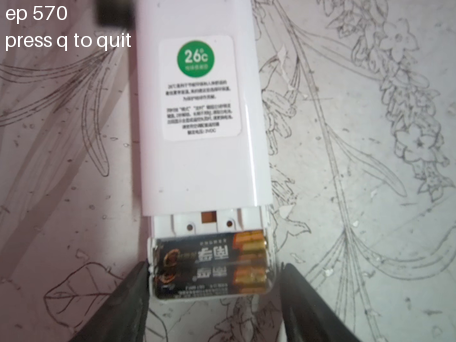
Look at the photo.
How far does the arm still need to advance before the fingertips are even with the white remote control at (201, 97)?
1.2 inches.
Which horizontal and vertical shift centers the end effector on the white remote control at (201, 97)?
Left 0.2 inches, up 2.6 inches.
